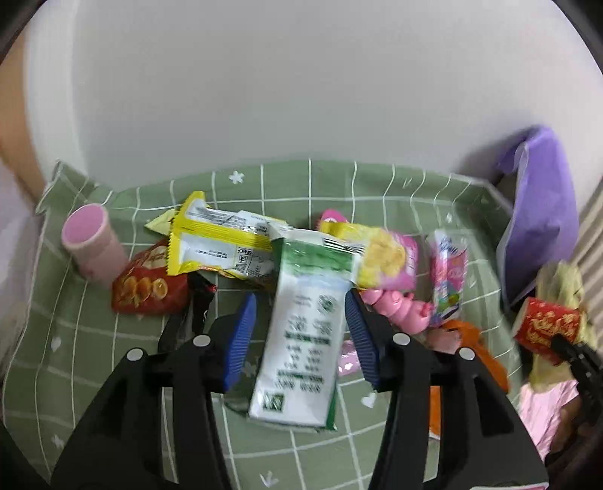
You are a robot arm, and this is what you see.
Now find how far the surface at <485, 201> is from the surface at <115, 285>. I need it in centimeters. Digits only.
50.0
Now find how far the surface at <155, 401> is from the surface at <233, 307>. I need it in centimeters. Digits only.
14.5
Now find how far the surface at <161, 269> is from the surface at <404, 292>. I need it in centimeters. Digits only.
23.5
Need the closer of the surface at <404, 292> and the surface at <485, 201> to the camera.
surface at <404, 292>
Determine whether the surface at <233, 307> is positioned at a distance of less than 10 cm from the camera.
no
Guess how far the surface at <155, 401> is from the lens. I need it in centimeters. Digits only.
5.4
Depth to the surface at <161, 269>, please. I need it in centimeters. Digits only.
17.9
